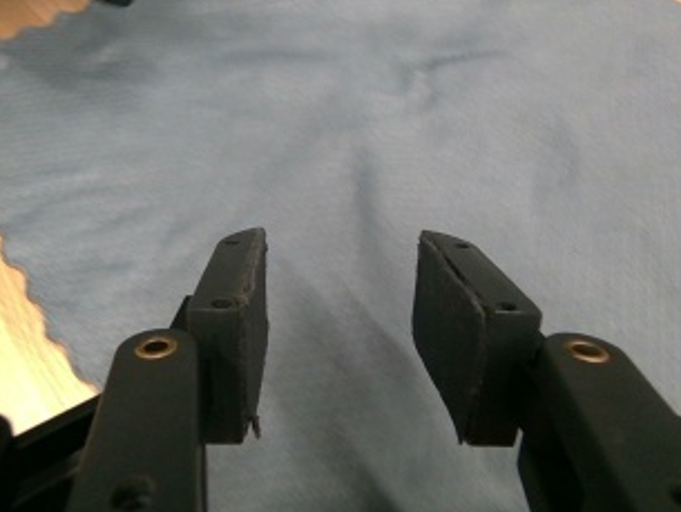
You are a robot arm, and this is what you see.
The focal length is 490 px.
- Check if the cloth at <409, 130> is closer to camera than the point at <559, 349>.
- No.
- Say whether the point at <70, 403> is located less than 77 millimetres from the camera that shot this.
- No.
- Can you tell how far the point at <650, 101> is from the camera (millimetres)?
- Roughly 169 millimetres from the viewpoint.
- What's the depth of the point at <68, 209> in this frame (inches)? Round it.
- It's 5 inches away.
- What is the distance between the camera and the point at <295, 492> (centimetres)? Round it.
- It's roughly 10 centimetres from the lens.
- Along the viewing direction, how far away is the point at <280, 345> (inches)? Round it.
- The point at <280, 345> sits about 5 inches away.
